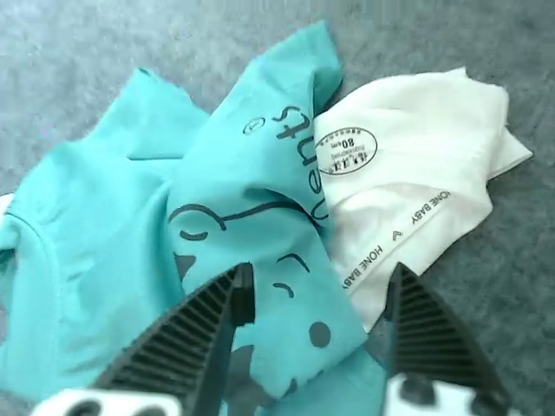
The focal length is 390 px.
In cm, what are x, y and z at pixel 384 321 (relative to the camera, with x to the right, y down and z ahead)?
(5.3, 5.5, 19.1)

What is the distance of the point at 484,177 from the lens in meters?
0.19

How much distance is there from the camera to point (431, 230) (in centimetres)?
19.3

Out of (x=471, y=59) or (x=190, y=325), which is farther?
(x=471, y=59)

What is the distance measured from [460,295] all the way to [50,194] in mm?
222

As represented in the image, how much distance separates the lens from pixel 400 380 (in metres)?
0.08

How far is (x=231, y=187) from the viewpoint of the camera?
0.17 metres

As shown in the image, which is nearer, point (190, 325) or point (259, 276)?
point (190, 325)

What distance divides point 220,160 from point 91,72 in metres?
0.14

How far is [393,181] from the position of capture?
0.20 meters

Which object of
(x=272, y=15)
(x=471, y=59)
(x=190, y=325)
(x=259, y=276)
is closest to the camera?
(x=190, y=325)

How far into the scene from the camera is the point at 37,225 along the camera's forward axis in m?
0.21

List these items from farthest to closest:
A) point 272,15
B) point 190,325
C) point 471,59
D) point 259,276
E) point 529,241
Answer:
point 272,15 > point 471,59 > point 529,241 > point 259,276 > point 190,325

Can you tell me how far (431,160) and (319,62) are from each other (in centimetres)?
8.4

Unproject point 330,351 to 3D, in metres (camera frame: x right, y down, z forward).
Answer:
(0.023, 0.059, 0.162)

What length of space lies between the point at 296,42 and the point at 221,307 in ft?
0.57

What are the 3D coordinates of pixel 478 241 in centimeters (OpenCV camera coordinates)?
(10.0, 1.6, 19.5)

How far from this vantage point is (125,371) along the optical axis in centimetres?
8.3

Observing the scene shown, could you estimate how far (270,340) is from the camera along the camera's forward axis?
155 millimetres

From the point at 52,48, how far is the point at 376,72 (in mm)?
217

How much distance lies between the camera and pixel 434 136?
197mm

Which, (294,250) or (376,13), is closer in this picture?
(294,250)

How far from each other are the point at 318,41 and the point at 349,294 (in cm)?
14.5
